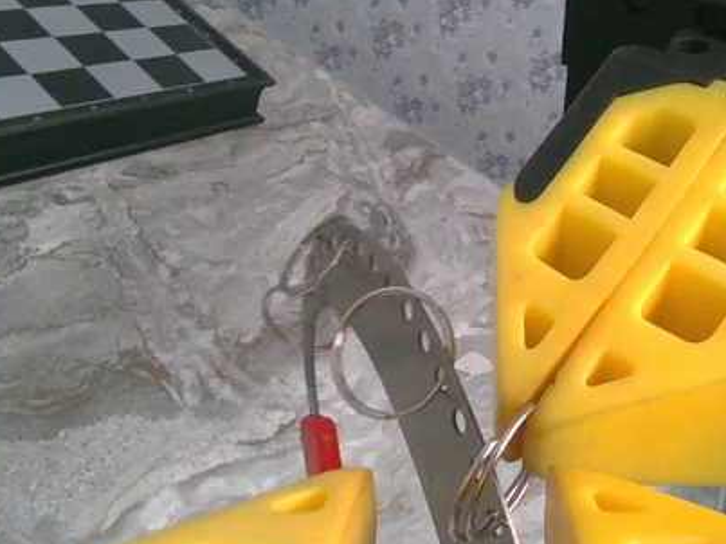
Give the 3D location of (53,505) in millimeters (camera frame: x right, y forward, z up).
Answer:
(-145, 356, -110)

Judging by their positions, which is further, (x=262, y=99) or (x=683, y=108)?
(x=262, y=99)

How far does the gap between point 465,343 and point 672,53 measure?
1.369ft

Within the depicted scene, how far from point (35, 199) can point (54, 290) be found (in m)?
0.081

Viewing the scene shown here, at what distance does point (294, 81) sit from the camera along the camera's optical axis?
2.308 feet

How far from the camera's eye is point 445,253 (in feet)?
1.940

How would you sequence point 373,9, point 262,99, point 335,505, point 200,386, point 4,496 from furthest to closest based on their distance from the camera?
point 373,9
point 262,99
point 200,386
point 4,496
point 335,505

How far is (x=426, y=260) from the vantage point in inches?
22.65

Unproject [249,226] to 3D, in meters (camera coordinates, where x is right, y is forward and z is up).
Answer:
(-0.082, 0.535, 0.034)

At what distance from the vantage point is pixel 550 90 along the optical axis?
70.7 centimetres

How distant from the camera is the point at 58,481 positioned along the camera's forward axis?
0.364 m

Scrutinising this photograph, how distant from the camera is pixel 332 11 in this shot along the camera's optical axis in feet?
2.614

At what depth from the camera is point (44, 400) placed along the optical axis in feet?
1.284

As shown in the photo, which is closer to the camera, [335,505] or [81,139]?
[335,505]

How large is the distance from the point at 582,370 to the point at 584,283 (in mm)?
13

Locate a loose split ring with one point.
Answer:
(391, 350)

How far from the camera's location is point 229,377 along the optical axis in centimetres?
43.8
